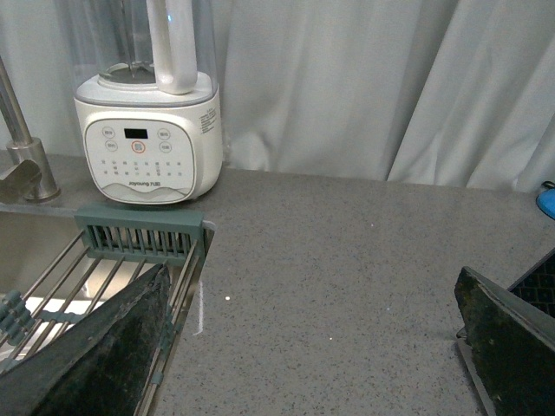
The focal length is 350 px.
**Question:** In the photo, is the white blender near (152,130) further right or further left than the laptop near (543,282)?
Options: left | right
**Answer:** left

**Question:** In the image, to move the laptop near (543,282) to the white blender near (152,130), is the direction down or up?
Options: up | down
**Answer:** up

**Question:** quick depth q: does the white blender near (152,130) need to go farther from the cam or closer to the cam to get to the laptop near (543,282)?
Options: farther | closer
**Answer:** closer

